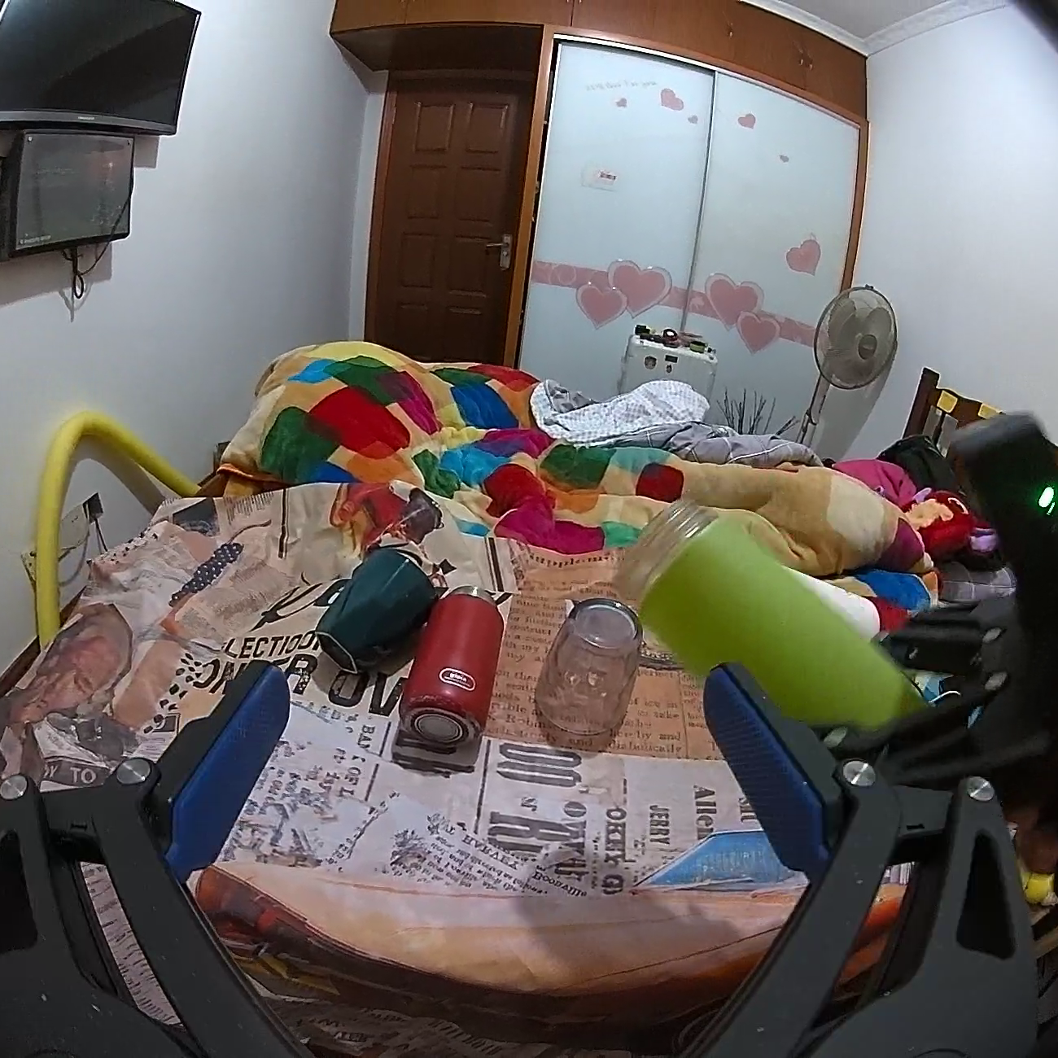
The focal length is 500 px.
Prompt: What is the depth value of the fan located at (x=854, y=343)?
A) 1.42m
B) 3.87m
C) 2.34m
Response: A)

Prompt: Measure the straight-line distance from the colourful patchwork quilt located at (x=461, y=439) to the dark green cup located at (x=378, y=607).
A) 0.67m
B) 1.33m
Response: A)

Prompt: What distance separates the colourful patchwork quilt located at (x=461, y=439) from the camera?
A) 5.05m
B) 2.94m
C) 1.71m
D) 1.00m
Response: D)

Prompt: How wide must the gripper open to fit around the red flask located at (x=455, y=666)?
A) 0.12m
B) 0.03m
C) 0.01m
D) 0.06m
Response: D)

Prompt: Estimate the real-world distance between the newspaper-print cloth located at (x=413, y=814) and the fan located at (x=854, y=343).
A) 1.25m
B) 0.78m
C) 0.49m
D) 1.99m
Response: D)

